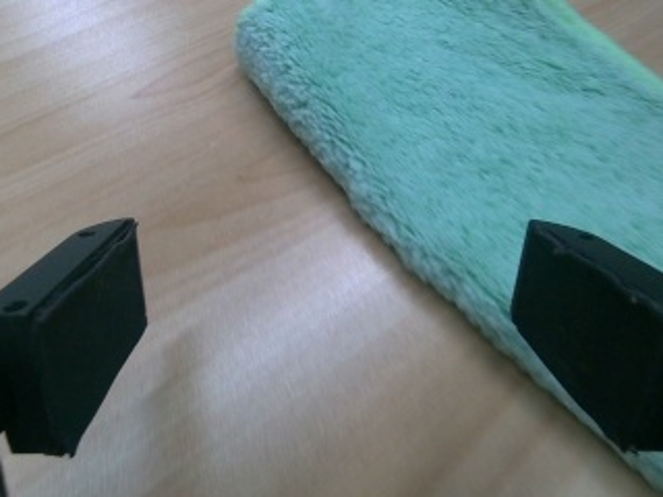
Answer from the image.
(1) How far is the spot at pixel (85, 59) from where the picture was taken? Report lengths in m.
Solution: about 0.171 m
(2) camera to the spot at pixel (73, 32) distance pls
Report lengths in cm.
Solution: about 17.7 cm
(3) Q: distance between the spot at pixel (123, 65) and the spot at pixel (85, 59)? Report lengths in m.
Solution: about 0.016 m
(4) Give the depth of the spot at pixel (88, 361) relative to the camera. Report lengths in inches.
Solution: about 2.8 in
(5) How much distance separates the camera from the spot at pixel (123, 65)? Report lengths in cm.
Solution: about 17.1 cm
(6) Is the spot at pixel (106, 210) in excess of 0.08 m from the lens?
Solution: yes
